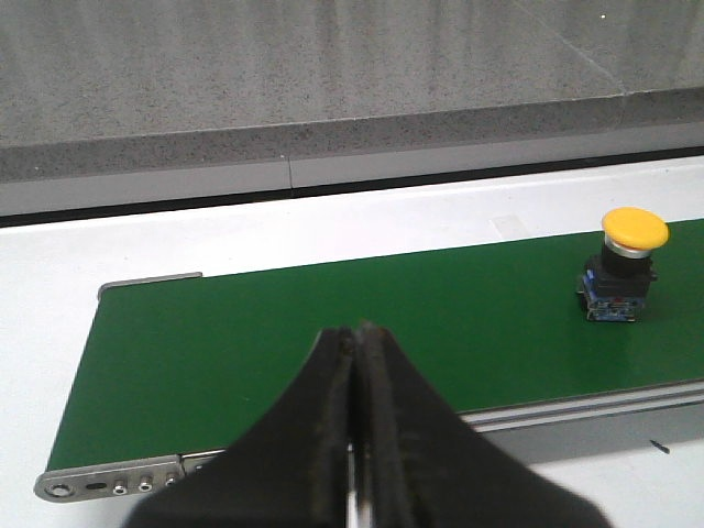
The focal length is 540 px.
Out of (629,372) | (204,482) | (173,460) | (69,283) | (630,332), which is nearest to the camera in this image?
(204,482)

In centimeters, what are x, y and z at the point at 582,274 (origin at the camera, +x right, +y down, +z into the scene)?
(17.4, 2.6, 41.2)

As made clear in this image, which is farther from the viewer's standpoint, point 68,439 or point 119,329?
point 119,329

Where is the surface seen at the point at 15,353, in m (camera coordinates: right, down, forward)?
(-0.283, 0.096, 0.456)

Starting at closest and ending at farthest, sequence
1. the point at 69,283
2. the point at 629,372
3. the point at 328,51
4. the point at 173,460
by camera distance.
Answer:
the point at 173,460 < the point at 629,372 < the point at 69,283 < the point at 328,51

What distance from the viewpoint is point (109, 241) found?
0.57 meters

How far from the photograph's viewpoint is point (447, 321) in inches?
15.00

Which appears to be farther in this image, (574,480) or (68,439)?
(574,480)

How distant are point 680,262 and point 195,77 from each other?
0.55 metres

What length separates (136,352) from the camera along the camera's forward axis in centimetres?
37.0

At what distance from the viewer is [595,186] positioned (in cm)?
63.0

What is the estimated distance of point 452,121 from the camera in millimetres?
584

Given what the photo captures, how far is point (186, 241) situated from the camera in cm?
56.9

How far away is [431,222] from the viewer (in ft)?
1.92

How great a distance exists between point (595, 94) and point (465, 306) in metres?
0.35

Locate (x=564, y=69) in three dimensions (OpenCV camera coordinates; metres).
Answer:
(0.256, -0.205, 0.658)

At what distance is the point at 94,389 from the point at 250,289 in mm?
123

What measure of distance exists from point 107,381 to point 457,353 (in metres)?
0.23

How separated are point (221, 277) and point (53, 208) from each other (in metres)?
0.29

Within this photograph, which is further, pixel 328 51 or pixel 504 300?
pixel 328 51

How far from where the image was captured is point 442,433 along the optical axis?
0.07 meters

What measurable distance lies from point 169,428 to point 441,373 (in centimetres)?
16.9

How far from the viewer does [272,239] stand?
0.57 metres
